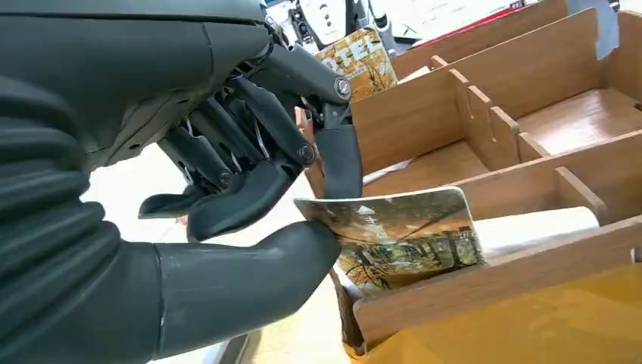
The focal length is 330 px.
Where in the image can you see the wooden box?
(530, 114)

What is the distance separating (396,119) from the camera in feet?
0.71

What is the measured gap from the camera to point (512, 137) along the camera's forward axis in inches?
6.28

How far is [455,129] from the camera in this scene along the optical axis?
0.22 meters

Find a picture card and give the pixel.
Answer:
[401,236]

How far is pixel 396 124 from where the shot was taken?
0.22m

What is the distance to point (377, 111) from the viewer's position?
214mm

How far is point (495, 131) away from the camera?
6.90 inches
